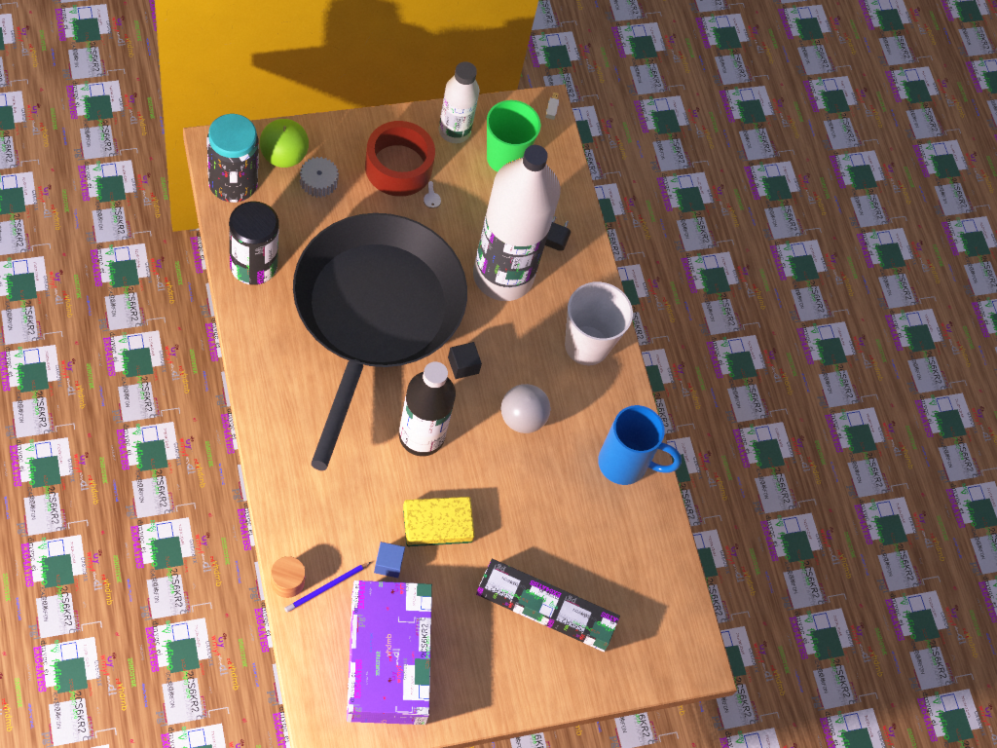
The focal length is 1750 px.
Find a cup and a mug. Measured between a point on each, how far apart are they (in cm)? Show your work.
Cup: pixel (510, 131), depth ≈ 255.5 cm
Mug: pixel (639, 436), depth ≈ 236.7 cm
Offset across the image ≈ 47.2 cm
Depth offset = 255.5 - 236.7 = 18.8 cm
Distance = √(offset across the image² + depth offset²) = √(47.2² + 18.8²) = 50.8 cm
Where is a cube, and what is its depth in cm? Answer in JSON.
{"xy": [464, 360], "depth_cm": 237.7}
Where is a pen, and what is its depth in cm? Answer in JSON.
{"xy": [325, 587], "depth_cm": 224.1}
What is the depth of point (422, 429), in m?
2.266
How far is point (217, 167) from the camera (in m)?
2.397
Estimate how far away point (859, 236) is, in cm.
333.4
